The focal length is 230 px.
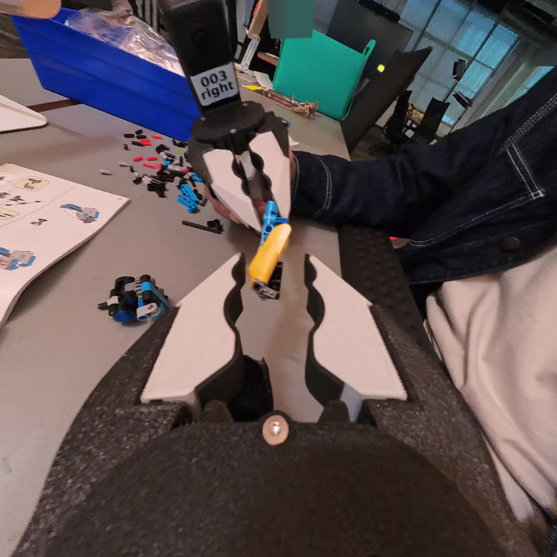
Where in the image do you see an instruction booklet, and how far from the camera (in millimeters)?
(45, 217), 228 millimeters

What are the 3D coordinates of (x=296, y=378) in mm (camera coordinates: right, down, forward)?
(16, 88, 205)

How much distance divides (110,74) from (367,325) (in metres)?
0.550

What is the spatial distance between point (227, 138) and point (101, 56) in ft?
1.139

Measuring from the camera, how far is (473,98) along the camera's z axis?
187.07 inches

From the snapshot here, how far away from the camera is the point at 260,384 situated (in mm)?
187

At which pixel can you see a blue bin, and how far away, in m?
(99, 69), 0.376 m

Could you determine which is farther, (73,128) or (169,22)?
(73,128)

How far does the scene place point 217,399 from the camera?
2.70 inches

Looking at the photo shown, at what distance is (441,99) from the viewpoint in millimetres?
4865

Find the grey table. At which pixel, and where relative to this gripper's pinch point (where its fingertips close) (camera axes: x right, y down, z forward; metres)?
(75, 355), offset (-0.142, 0.069, 0.011)

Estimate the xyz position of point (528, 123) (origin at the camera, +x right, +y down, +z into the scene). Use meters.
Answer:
(0.294, -0.182, 0.275)

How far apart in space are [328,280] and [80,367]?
0.178 meters

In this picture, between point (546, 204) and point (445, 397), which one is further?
point (546, 204)

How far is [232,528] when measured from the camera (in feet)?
0.128

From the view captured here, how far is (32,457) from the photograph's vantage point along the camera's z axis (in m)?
0.127

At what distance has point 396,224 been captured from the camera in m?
0.420

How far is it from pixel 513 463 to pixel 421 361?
0.296 meters

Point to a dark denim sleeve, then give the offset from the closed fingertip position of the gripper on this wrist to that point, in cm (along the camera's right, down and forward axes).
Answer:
(392, 184), offset (18.7, -14.1, 23.1)

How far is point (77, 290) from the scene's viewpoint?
0.195 m

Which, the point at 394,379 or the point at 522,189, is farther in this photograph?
the point at 522,189
